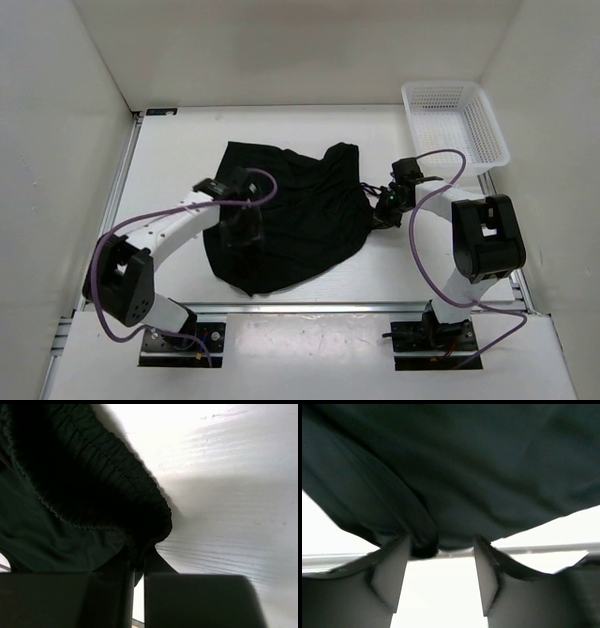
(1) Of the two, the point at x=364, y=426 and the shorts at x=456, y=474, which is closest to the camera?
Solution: The point at x=364, y=426.
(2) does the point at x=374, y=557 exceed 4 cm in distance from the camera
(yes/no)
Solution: Yes.
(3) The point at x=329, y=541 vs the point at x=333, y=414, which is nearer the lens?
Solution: The point at x=333, y=414.
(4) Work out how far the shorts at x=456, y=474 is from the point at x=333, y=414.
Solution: 11.2 cm.
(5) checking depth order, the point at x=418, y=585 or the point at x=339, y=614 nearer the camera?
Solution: The point at x=339, y=614.
